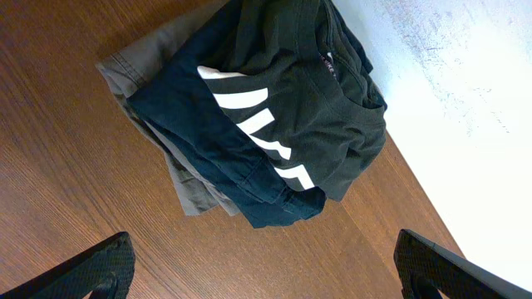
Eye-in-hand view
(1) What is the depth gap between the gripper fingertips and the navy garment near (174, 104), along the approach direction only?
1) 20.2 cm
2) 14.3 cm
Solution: 1)
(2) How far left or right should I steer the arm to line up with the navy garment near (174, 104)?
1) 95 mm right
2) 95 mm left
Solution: 2)
